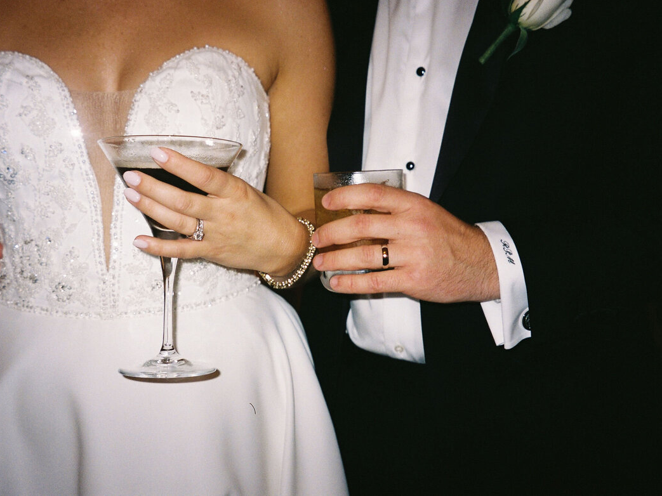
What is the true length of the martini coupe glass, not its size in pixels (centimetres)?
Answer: Roughly 16.7 cm at its longest.
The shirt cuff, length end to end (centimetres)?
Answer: I'd guess 10.1 cm.
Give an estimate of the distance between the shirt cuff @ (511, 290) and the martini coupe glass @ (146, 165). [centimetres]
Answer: Roughly 29.9 cm in a straight line.
